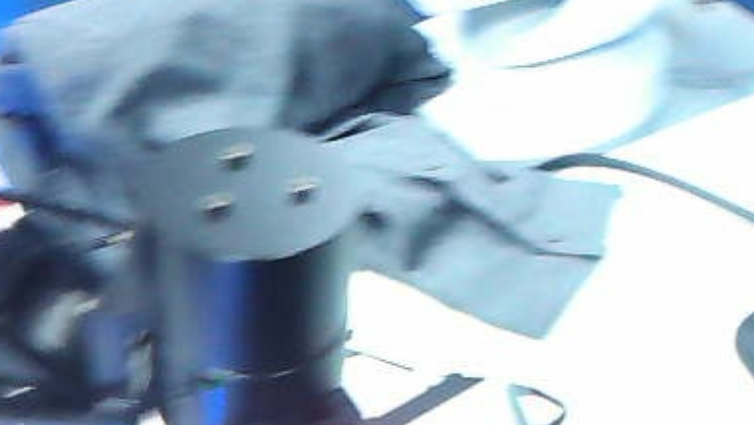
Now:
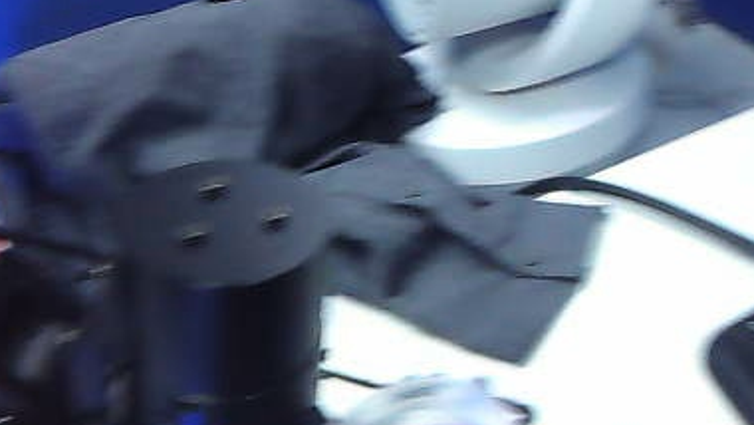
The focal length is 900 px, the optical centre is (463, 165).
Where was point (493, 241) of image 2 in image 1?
[512, 216]
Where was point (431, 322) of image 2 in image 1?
[449, 297]
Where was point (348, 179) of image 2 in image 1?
[364, 150]
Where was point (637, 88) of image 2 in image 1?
[654, 66]
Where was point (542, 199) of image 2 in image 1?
[562, 176]
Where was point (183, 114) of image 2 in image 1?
[197, 80]
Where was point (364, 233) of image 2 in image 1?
[382, 205]
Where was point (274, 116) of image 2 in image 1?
[289, 85]
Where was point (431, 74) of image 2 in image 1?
[445, 46]
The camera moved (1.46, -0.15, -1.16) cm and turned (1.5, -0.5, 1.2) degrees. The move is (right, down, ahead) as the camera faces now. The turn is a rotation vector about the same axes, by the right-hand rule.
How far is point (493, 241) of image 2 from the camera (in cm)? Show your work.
Same point in image 1: (512, 216)
Lens distortion: small
Corrected for the turn = (512, 216) rotated by (-1.5, 0.5, -1.2) degrees = (521, 239)
Parallax in x = 521 - 493 = 28 px
Pixels from centre = 521 - 463 = 58 px
Depth = (focal length × move right - pixels from centre × move ahead) / parallax = (900 × 1.46 - 58 × (-1.16)) / 28 = (1314 - (-67.28)) / 28 = 1381.28 / 28 = 49.3 cm
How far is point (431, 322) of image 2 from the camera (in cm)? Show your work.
Same point in image 1: (449, 297)
Lens distortion: small
Corrected for the turn = (449, 297) rotated by (-1.5, 0.5, -1.2) degrees = (460, 321)
Parallax in x = 460 - 431 = 29 px
Pixels from centre = 460 - 463 = -3 px
Depth = (focal length × move right - pixels from centre × move ahead) / parallax = (900 × 1.46 - (-3) × (-1.16)) / 29 = (1314 - 3.48) / 29 = 1310.52 / 29 = 45.2 cm
